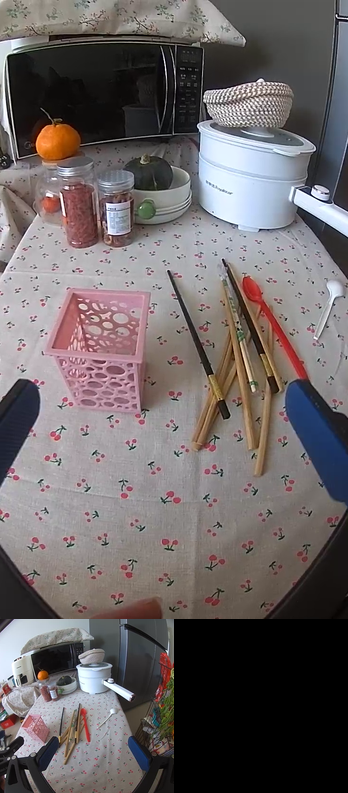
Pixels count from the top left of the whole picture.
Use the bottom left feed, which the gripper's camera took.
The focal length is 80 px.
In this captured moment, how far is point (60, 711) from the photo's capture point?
43.8 centimetres

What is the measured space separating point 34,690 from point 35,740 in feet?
1.639

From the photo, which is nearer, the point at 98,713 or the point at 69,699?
the point at 98,713

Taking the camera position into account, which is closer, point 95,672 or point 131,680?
point 95,672

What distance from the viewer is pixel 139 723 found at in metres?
0.672

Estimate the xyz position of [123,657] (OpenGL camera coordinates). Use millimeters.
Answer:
(235, 337, -453)

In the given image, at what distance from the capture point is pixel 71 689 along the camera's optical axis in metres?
0.544

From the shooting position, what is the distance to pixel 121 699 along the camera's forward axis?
2.204 ft

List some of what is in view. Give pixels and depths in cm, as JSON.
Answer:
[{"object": "pink perforated holder", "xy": [35, 728], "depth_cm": 24.6}, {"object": "red spoon", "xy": [85, 724], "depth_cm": 34.6}, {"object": "fridge", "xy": [140, 659], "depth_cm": 46.6}, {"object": "white spoon", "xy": [107, 716], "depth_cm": 37.6}]

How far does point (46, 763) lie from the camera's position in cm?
6.2

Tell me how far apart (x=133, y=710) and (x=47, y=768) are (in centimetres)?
90.9

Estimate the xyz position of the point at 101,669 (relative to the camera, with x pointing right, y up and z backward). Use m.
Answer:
(0.073, 0.195, -0.409)

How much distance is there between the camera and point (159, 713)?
0.248m

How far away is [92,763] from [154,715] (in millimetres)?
332

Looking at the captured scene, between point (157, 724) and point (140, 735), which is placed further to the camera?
point (140, 735)

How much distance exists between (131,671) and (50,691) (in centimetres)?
57.4

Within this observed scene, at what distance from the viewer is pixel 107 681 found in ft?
1.427

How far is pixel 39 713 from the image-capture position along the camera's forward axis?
43.7cm
